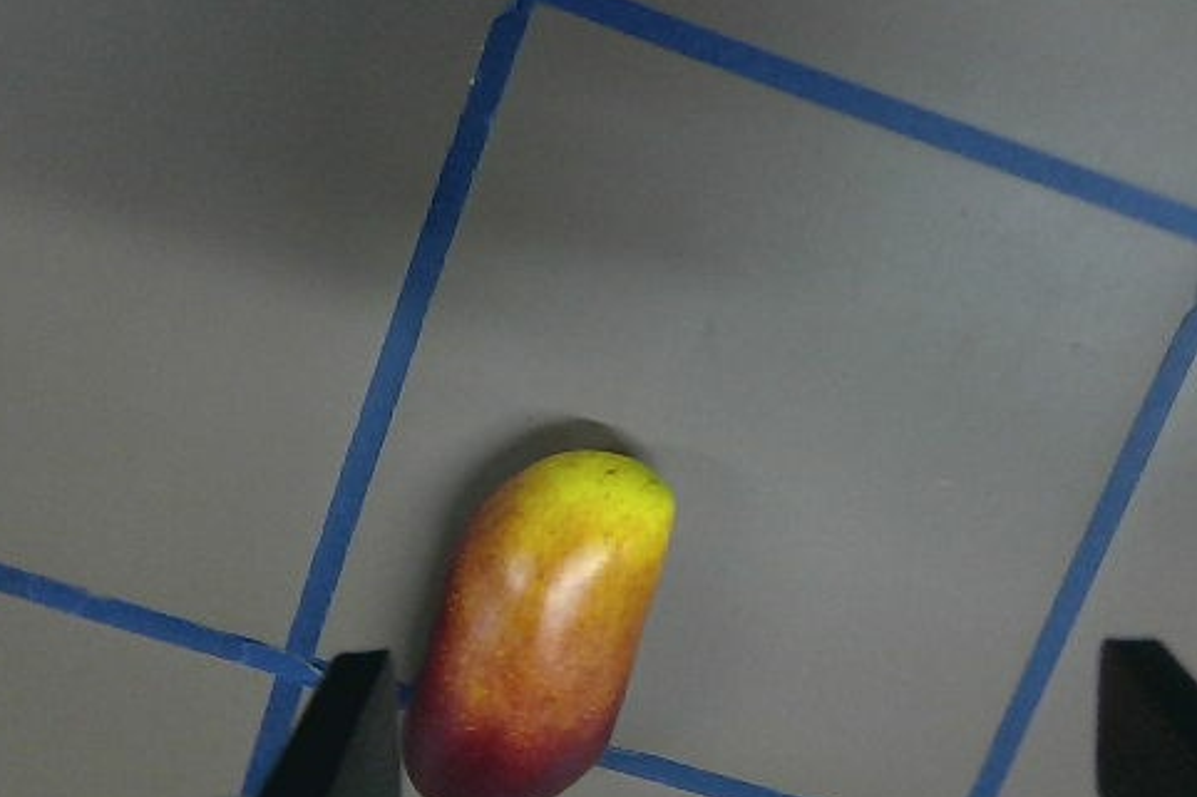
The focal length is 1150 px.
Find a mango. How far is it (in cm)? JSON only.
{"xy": [557, 564], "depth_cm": 32.1}
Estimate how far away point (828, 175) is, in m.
0.35
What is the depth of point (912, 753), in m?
0.39
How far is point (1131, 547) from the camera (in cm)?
38.0
